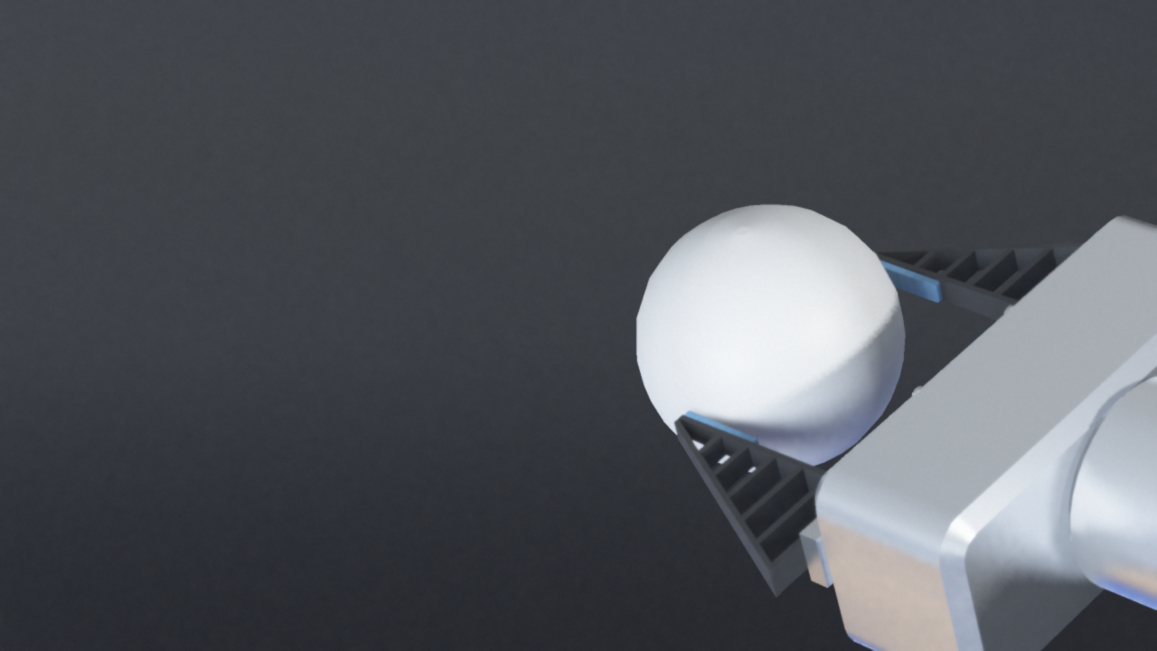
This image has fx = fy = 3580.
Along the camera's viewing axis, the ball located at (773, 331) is 85.6 cm out.
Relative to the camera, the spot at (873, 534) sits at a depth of 79.1 cm.
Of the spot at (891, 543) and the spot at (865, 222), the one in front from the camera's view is the spot at (891, 543).
